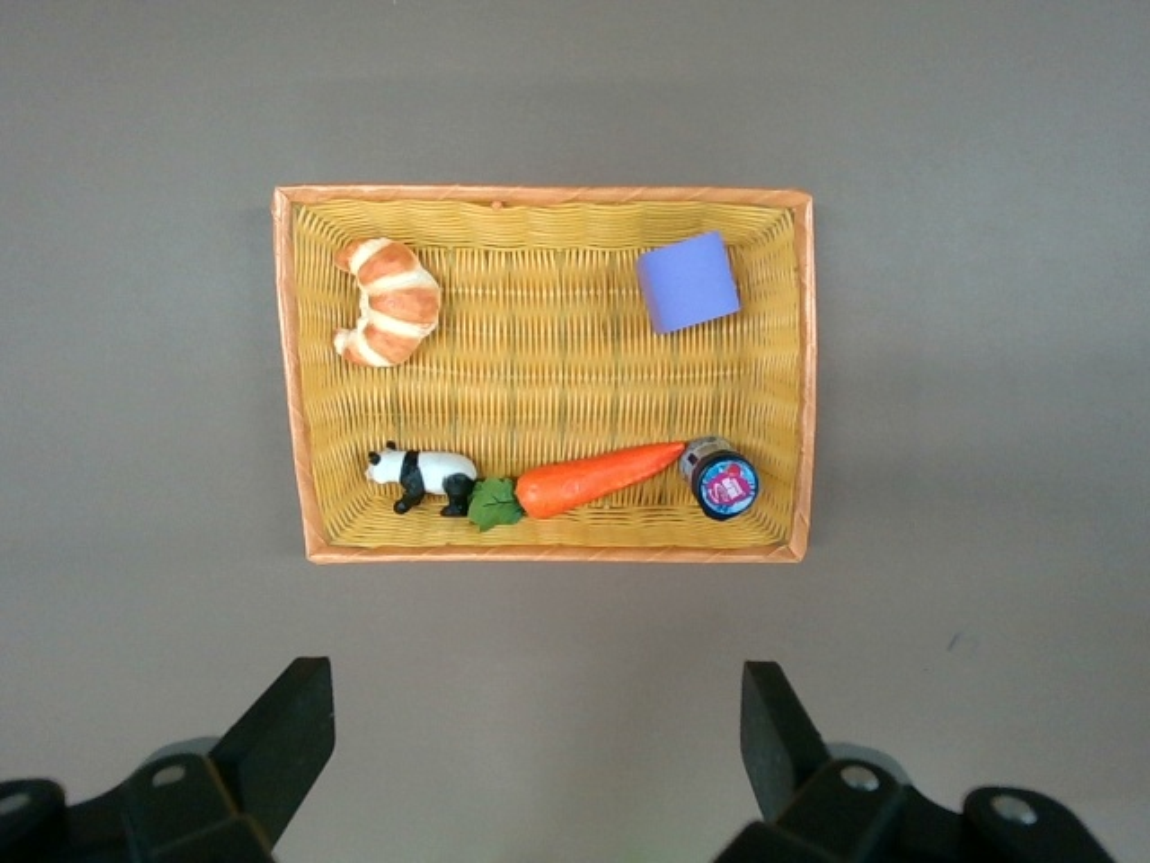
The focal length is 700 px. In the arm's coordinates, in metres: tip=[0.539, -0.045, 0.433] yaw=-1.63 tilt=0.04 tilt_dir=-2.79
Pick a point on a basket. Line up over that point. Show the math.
Basket: at (545, 367)
Where the gripper would land: (560, 449)
Error right in the picture ~ -0.012 m
Error up in the picture ~ 0.068 m
Picture right, in the arm's axes = (cos(yaw), sin(yaw)) = (cos(-1.63), sin(-1.63)) = (-0.059, -0.998)
Picture up, in the arm's axes = (-sin(yaw), cos(yaw)) = (0.998, -0.059)
Move = error right * picture right + error up * picture up = -0.012 * (-0.059, -0.998) + 0.068 * (0.998, -0.059) = (0.069, 0.008) m
New position = tip + move = (0.539, -0.045) + (0.069, 0.008) = (0.608, -0.037) m
Distance to move = sqrt(0.069**2 + 0.008**2) = 0.069 m
Lined up already (within 0.02 m)? 0.069 >= 0.02, so no
